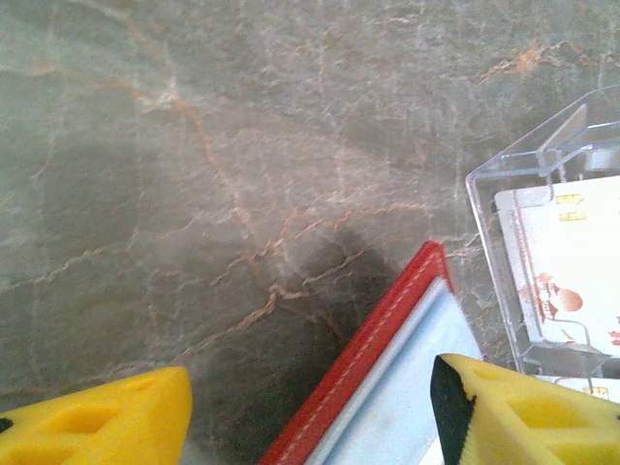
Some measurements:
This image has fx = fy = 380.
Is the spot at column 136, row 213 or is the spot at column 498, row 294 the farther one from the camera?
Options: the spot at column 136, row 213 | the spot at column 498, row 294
the spot at column 498, row 294
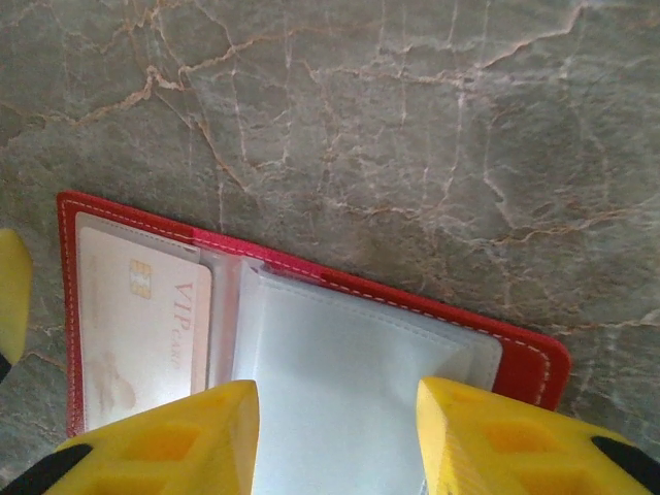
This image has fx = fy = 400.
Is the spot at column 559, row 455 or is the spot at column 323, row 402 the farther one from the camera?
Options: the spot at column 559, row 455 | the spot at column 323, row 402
the spot at column 323, row 402
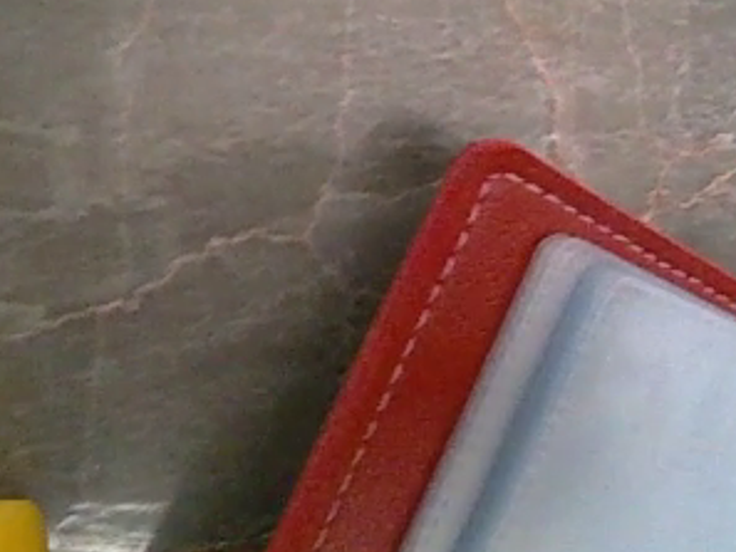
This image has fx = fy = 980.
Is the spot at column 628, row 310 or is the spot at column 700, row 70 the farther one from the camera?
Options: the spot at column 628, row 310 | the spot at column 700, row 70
the spot at column 628, row 310
